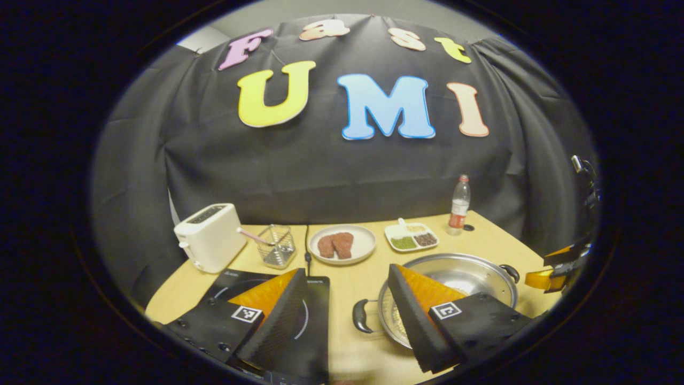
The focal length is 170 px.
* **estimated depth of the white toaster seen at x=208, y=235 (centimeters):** 35.4
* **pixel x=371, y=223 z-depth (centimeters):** 65.2
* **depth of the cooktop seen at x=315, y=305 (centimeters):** 25.1
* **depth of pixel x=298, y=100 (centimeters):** 53.9
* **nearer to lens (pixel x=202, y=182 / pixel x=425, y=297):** pixel x=425, y=297
